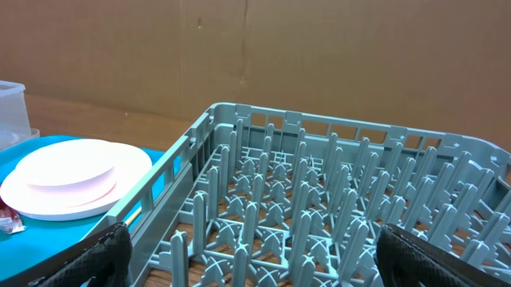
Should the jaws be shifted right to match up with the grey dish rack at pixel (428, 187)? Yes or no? yes
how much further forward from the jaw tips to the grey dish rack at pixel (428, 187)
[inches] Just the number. 7.6
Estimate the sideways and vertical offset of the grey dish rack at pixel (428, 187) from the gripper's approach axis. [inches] 8.4 to the right and 4.4 down
